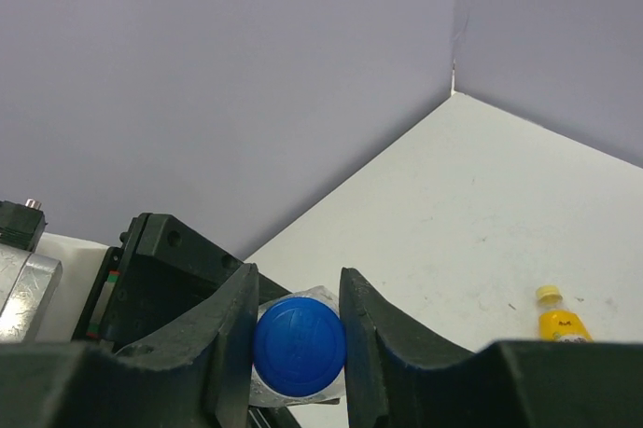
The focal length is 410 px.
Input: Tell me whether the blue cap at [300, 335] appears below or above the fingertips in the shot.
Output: below
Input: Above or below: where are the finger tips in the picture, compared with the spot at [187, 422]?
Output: above
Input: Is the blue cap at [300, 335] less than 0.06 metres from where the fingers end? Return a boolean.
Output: true
